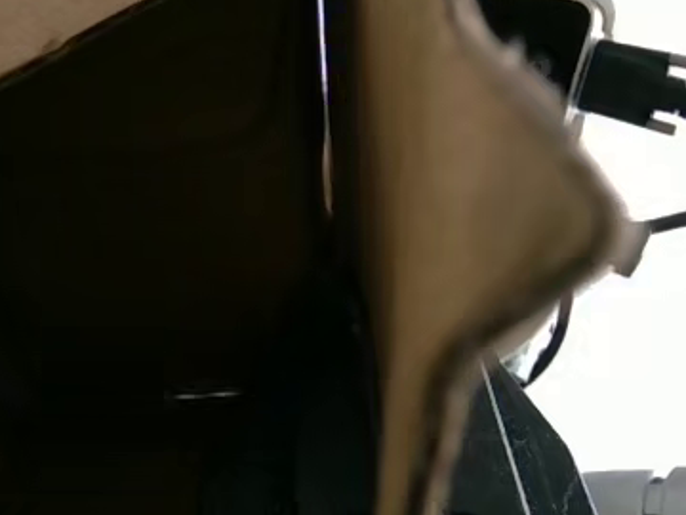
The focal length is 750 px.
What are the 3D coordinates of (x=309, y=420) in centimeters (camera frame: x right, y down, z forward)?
(-0.3, 1.4, 6.8)

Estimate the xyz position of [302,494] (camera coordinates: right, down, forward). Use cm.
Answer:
(-0.3, 1.9, 6.3)

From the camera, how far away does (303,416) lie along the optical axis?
0.068 metres

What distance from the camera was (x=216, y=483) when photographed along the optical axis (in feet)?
0.207

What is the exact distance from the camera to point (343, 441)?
0.067 metres

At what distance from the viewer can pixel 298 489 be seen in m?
0.063

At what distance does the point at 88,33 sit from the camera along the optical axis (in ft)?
0.169

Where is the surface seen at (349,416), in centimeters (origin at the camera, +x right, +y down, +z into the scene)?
(0.0, 1.4, 6.9)

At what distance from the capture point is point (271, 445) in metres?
0.066

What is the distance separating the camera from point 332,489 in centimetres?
6.3

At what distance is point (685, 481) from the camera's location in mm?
329

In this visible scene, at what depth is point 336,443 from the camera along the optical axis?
0.066m
